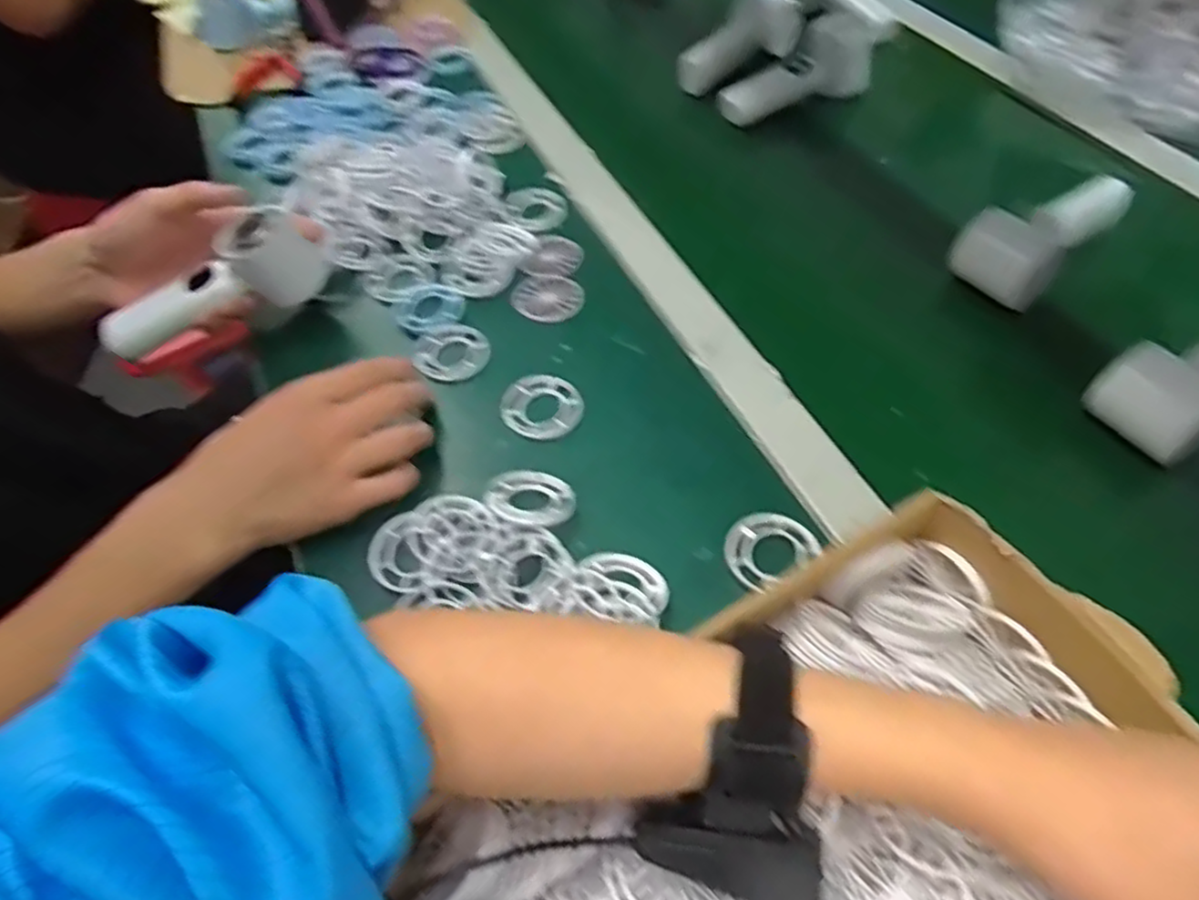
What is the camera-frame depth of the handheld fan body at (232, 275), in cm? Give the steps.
Edges: (112, 353), (298, 215)
True size across the view ≈ 17.1 cm
Size in pixels = √((298 - 112)² + (353 - 215)²) = 232 px
Focal length ≈ 720 px
Distance from the camera = focal length × true size / size in pixels = 720 × 17.1 / 232 = 53.1 cm
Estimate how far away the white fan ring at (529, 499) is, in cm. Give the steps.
Edges: (484, 492), (576, 505)
True size across the view ≈ 5.7 cm
Size in pixels = √((576 - 484)² + (505 - 492)²) = 93 px
Distance from the camera = focal length × true size / size in pixels = 720 × 5.7 / 93 = 44.1 cm
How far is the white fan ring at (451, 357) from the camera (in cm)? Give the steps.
Edges: (412, 352), (491, 352)
True size across the view ≈ 5.9 cm
Size in pixels = 491 - 412 = 79 px
Distance from the camera = focal length × true size / size in pixels = 720 × 5.9 / 79 = 53.8 cm
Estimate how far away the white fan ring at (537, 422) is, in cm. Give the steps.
Edges: (499, 407), (584, 407)
True size across the view ≈ 6.0 cm
Size in pixels = 584 - 499 = 85 px
Distance from the camera = focal length × true size / size in pixels = 720 × 6.0 / 85 = 50.8 cm
